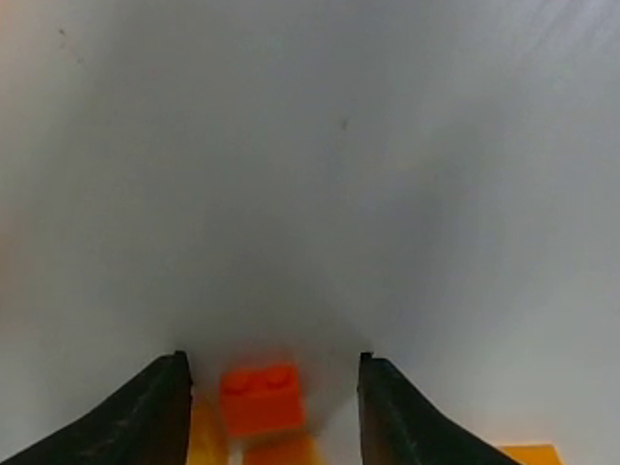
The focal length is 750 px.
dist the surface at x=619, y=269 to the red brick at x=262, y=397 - 7.4 cm
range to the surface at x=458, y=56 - 12.5 cm
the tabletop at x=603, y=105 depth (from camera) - 13.0 cm
